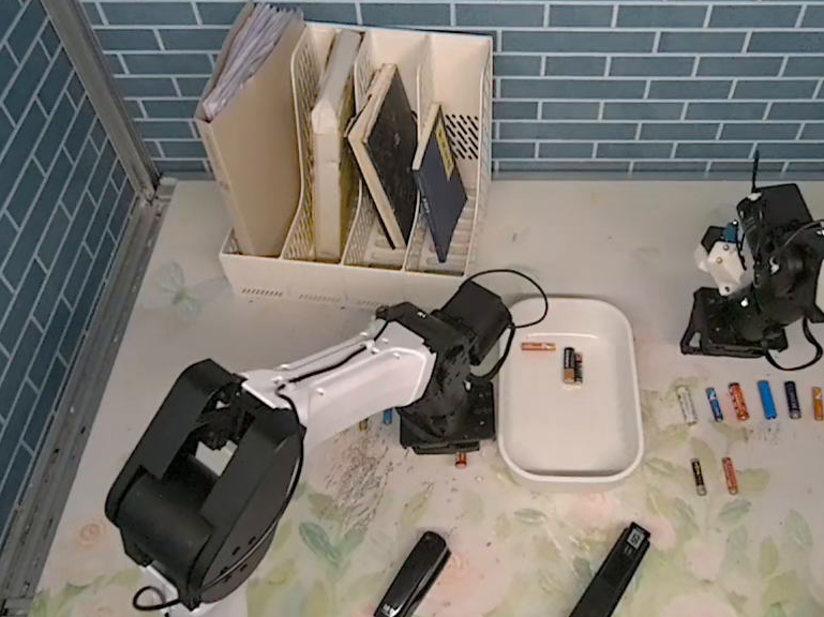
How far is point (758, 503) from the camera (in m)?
0.91
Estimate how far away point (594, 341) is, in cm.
103.2
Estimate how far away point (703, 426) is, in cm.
97.1
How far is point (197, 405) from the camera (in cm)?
50.3
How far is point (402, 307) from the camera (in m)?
0.71
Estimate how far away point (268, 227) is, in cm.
104.7
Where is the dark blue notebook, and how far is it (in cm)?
(438, 171), 108.8 cm
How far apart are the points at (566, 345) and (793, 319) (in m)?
0.33
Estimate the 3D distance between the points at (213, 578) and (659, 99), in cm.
89.9
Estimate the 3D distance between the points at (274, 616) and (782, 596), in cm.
54.0
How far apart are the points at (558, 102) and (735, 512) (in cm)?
60.9
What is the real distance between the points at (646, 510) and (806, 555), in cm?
17.7
